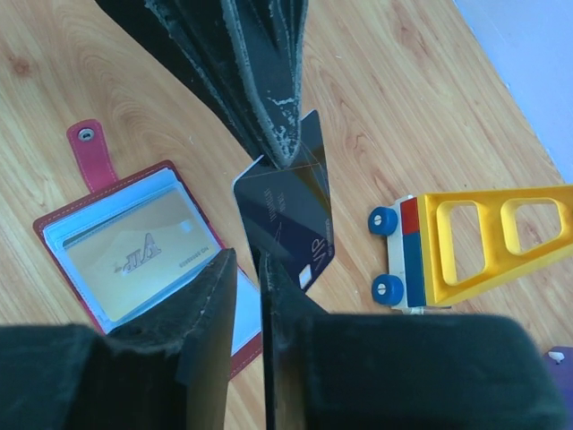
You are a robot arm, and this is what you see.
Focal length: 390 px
Operator: After rotating the image a quarter turn to the left, would the gold VIP card at (135,253) sit above or below the black VIP card at (283,199)?
Robot: below
Operator: If this image were rotated a full 360 degrees, on which side of the gold VIP card at (135,253) would the black VIP card at (283,199) be, right or left?
Robot: right
